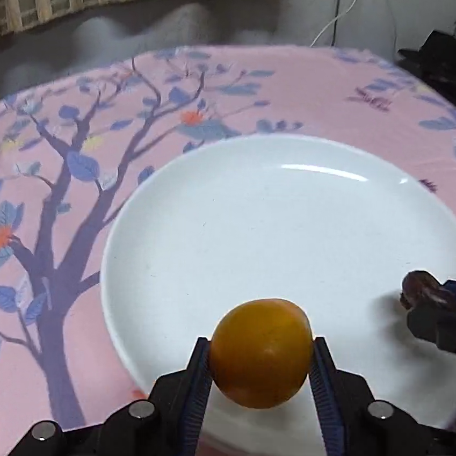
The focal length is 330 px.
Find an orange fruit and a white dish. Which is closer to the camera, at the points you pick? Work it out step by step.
Orange fruit: pixel (262, 340), depth ≈ 10.8 cm
White dish: pixel (319, 224), depth ≈ 24.8 cm
Comparison: 10.8 < 24.8
Closer to the camera: orange fruit
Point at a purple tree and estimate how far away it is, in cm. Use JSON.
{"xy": [185, 103], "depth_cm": 34.6}
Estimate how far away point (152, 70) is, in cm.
39.5
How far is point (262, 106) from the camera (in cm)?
36.5
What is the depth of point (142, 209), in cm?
21.2
